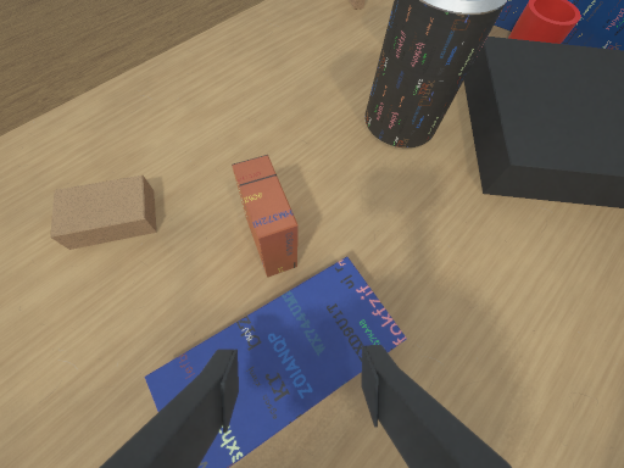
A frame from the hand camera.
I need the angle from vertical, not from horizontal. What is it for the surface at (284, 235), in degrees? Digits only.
1
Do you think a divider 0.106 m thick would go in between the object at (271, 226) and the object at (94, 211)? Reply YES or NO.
NO
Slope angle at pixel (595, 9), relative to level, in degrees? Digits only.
90
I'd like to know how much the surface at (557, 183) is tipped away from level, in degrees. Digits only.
90
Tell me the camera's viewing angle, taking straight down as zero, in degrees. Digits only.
26
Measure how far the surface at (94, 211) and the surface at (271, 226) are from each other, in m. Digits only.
0.136
